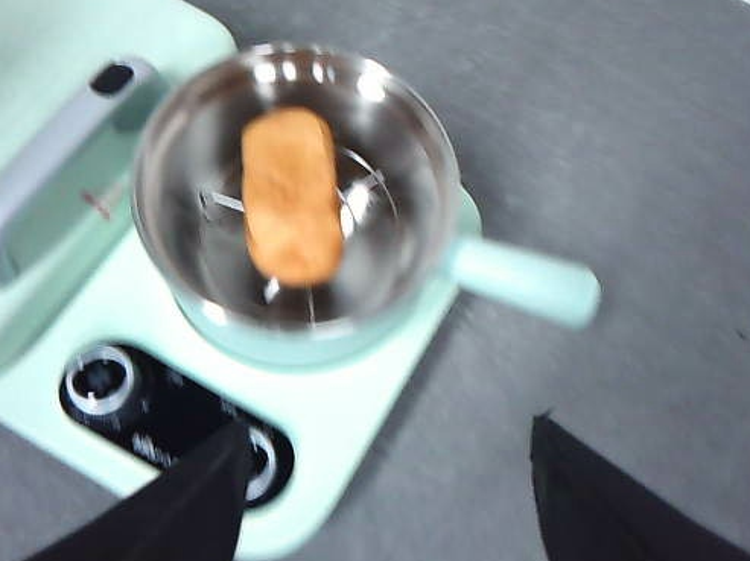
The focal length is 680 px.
(1) If the pot handle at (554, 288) stays put and the orange-brown potato is nudged so they touch, which way is the orange-brown potato nudged, right or left, as the camera sees it? Return JSON.
Solution: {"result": "right"}
(2) Name the side of the orange-brown potato where the pot handle is, right or left. Return JSON.
Solution: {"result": "right"}
